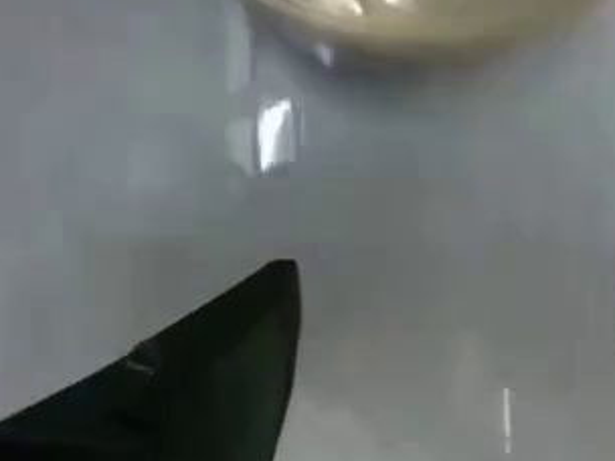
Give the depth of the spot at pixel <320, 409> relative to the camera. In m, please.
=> 0.149
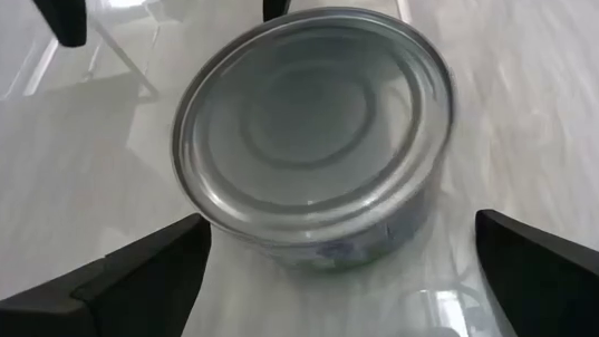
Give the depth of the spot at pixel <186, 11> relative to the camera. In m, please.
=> 0.188
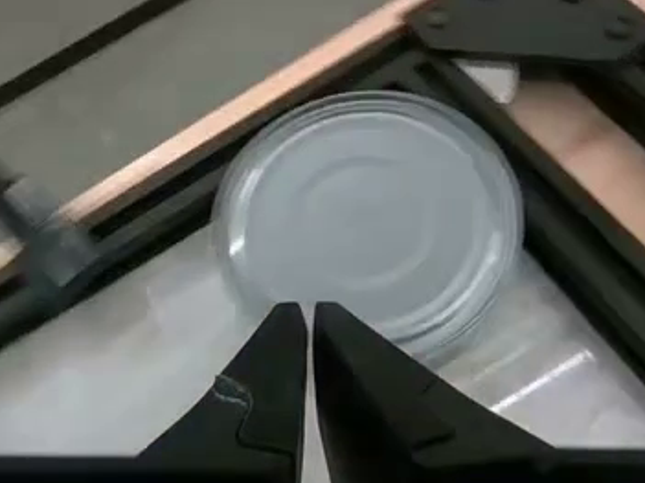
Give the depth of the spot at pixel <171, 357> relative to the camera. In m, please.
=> 0.211
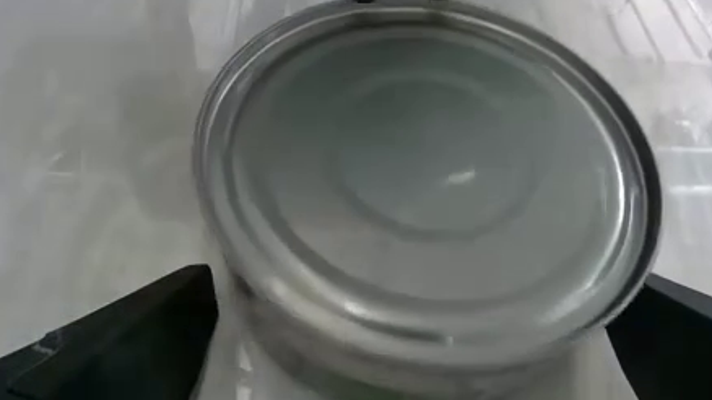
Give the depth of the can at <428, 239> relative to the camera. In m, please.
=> 0.087
